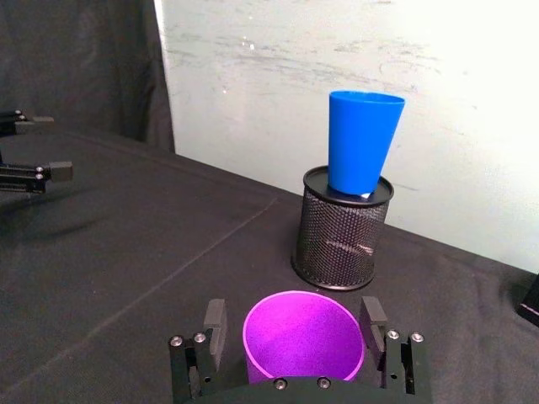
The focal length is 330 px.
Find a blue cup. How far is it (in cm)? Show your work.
Position in the image: (363, 139)
Endpoints: (328, 137), (389, 149)
Size in pixels = sqrt((389 - 328)**2 + (149 - 137)**2) = 62 px
Real size ~ 5.1 cm
Depth = focal length * real size / size in pixels = 330 * 5.1 / 62 = 27.1 cm
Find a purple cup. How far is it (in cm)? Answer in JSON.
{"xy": [304, 345], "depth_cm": 21.3}
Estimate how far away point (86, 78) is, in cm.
77.6
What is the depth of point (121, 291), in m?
0.299
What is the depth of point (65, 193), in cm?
46.1
